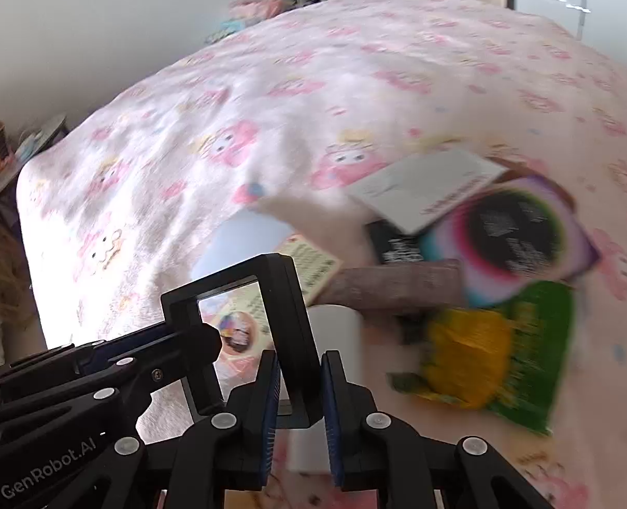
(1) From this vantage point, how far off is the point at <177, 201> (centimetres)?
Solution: around 31.5cm
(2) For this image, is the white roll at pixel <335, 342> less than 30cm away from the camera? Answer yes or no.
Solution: yes
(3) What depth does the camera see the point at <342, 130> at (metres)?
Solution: around 0.357m
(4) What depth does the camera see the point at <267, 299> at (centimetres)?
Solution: around 11.8cm
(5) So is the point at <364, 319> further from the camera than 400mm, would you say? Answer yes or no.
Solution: no
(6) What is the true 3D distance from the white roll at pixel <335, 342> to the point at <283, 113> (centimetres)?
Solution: around 31.9cm
